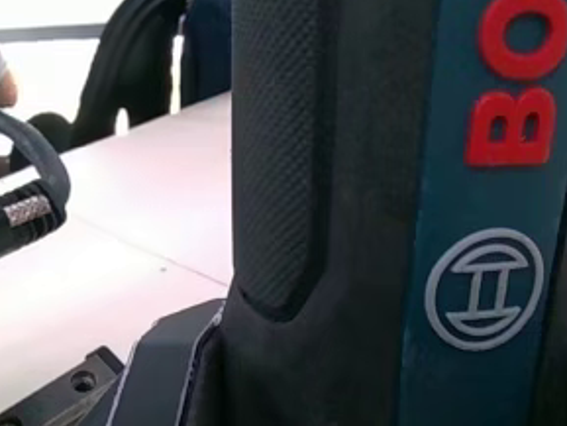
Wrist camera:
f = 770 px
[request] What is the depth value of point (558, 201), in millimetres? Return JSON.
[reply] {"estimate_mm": 65}
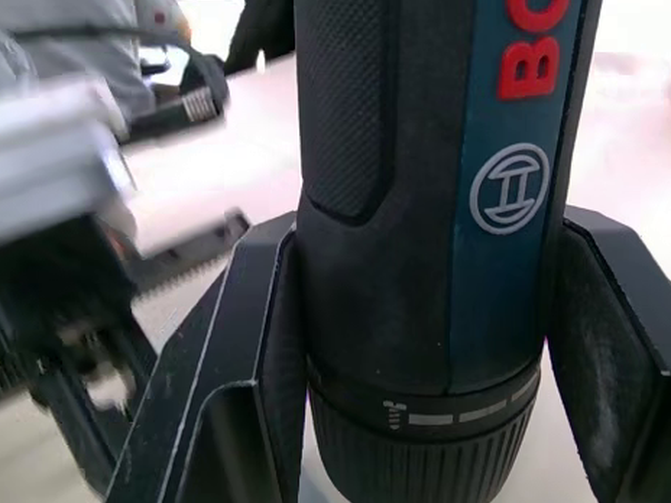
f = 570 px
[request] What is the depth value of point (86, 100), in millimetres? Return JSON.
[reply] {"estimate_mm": 110}
